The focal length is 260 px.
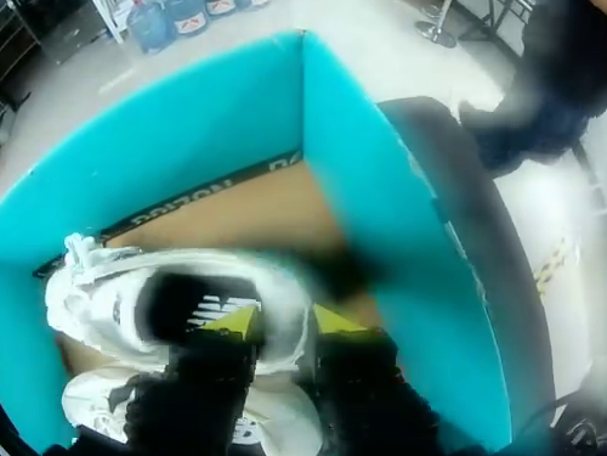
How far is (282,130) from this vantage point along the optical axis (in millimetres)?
197

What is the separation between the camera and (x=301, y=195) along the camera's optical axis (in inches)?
9.62

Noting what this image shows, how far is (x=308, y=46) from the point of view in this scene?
12.2 cm

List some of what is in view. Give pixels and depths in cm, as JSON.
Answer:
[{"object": "teal walls", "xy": [392, 223], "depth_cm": 13.5}]

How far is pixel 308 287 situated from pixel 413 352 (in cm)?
10.8

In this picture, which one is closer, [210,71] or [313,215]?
[210,71]

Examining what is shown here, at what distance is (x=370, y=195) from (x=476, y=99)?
5.667ft

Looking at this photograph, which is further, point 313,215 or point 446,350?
point 313,215

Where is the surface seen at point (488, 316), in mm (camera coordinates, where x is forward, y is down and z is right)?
(81, 38, 77)

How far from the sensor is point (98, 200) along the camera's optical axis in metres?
0.164

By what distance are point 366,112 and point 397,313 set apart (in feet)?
0.466

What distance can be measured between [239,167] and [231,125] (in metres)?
0.058

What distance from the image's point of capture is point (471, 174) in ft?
0.869

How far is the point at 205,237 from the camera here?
0.234m

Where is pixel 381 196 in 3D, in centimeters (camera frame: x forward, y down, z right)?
(13.5, -1.7, 4.3)

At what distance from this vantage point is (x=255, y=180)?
247 millimetres

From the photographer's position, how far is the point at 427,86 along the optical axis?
1232 mm
